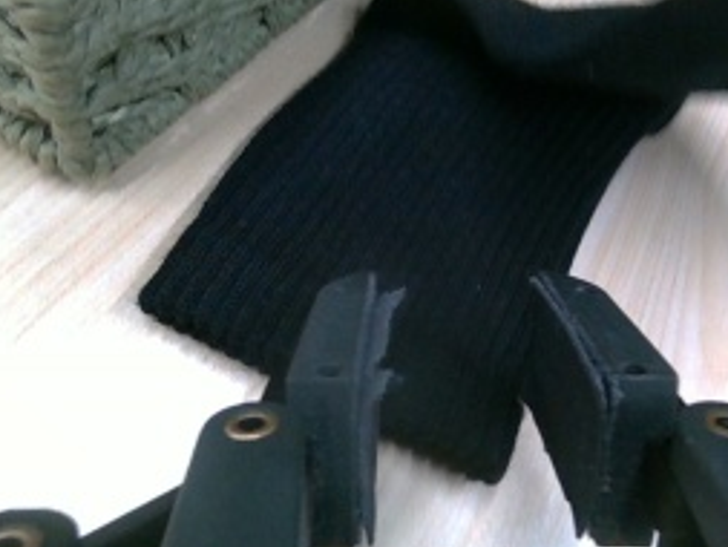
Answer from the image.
Which sits in front relative to the camera, the spot at pixel <139, 243> or the spot at pixel <660, 214>? Use a full sentence.
For the spot at pixel <139, 243> versus the spot at pixel <660, 214>, closer to the camera is the spot at pixel <139, 243>.

By how much does the camera's distance to the spot at pixel <476, 70> exceed its distance to the spot at pixel <257, 214>? (Unit: metres) Round it. Use a full sentence.
Along the depth axis, the spot at pixel <476, 70> lies beyond the spot at pixel <257, 214> by 0.05 m.

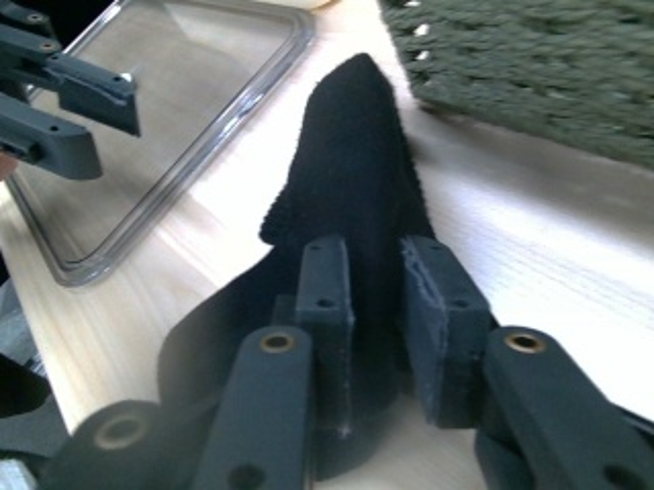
Which sits in front relative to the camera, the spot at pixel <270, 143> or the spot at pixel <142, 388>? Use a full sentence.
For the spot at pixel <270, 143> versus the spot at pixel <142, 388>, closer to the camera is the spot at pixel <142, 388>.

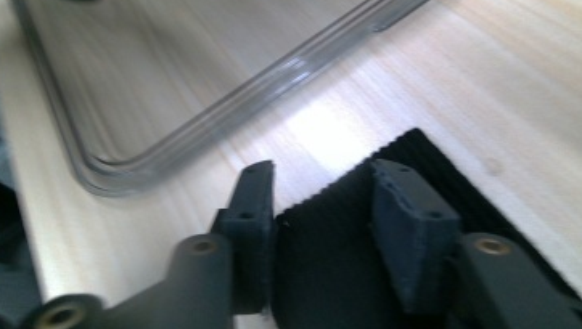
Which sits in front relative to the camera, the spot at pixel <351, 20> or the spot at pixel <520, 172>? Use a full sentence.
For the spot at pixel <351, 20> versus the spot at pixel <520, 172>, closer to the camera is the spot at pixel <520, 172>.

